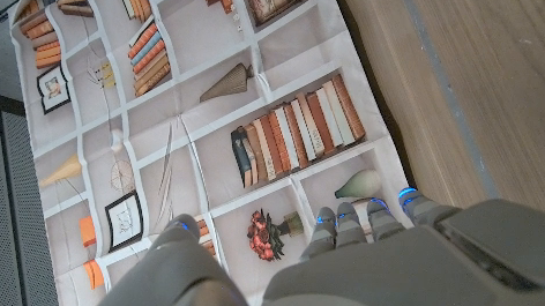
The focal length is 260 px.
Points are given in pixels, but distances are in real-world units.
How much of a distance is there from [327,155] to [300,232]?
0.15 m

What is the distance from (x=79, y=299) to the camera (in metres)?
0.59

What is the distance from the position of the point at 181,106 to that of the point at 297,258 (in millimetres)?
404

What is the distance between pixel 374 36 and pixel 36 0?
0.95 metres

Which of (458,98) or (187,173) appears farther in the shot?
(187,173)

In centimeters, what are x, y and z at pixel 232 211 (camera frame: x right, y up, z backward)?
(-8.2, -11.4, -52.3)

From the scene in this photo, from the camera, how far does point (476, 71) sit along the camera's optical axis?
207mm

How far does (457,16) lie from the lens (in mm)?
212

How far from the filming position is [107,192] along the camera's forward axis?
0.62 meters

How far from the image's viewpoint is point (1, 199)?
1.16 m

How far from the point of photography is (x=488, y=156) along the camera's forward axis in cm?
21.9

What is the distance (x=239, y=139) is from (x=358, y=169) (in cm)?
25.0

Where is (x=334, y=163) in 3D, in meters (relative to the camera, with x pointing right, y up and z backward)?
(0.115, -0.019, -0.469)

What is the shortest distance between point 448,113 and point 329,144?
0.760 feet

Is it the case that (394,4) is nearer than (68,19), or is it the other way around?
(394,4)

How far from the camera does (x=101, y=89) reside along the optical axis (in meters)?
0.69

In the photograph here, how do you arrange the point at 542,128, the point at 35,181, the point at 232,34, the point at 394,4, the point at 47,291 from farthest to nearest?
1. the point at 35,181
2. the point at 47,291
3. the point at 232,34
4. the point at 394,4
5. the point at 542,128

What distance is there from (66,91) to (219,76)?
1.460 ft

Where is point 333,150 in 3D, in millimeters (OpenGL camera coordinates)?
(114, 2, -479)

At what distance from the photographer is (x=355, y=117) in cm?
48.2

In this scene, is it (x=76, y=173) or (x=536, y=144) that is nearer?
(x=536, y=144)

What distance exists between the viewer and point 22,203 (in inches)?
47.89

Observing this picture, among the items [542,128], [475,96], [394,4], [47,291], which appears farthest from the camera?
[47,291]
